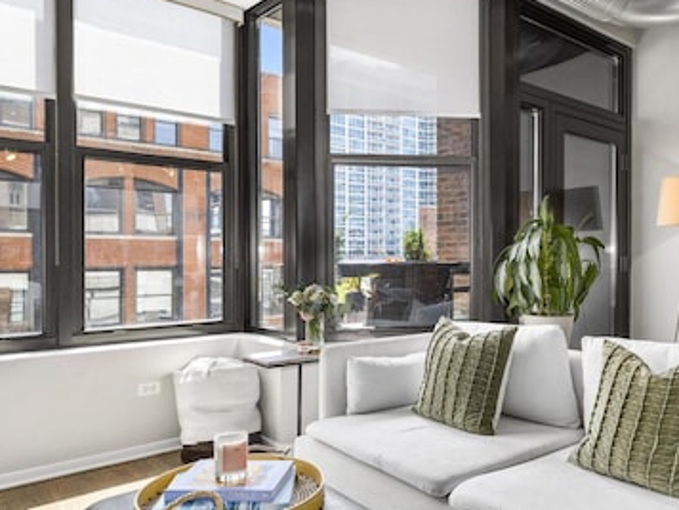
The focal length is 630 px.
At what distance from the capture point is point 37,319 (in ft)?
12.6

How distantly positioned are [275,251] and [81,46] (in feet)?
5.40

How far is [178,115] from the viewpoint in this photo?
13.7ft

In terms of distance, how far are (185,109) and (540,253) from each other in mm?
2440

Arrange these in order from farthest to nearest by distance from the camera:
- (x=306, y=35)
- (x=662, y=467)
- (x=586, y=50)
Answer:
(x=586, y=50)
(x=306, y=35)
(x=662, y=467)

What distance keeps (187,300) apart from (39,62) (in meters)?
1.64

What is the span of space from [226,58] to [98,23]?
82cm

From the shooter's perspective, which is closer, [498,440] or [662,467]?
[662,467]

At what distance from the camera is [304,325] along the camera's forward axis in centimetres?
393

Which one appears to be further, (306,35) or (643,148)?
(643,148)

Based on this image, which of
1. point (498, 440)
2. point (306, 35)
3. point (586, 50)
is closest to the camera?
point (498, 440)

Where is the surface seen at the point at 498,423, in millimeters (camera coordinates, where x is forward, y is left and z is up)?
(2616, -686, -717)

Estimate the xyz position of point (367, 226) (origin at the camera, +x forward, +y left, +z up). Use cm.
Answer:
(402, -19, 18)

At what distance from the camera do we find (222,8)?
4330 mm

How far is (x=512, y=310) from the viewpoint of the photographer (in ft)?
12.6

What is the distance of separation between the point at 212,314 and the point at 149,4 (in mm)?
2022

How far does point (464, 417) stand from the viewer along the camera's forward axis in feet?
8.32

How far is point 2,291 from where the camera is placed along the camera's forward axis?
12.3 feet

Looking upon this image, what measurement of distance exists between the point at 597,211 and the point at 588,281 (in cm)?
121

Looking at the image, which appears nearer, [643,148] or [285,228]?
[285,228]

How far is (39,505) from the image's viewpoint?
3.18m

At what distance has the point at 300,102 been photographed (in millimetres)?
3888

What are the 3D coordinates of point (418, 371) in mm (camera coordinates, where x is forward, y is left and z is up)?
(2996, -391, -560)
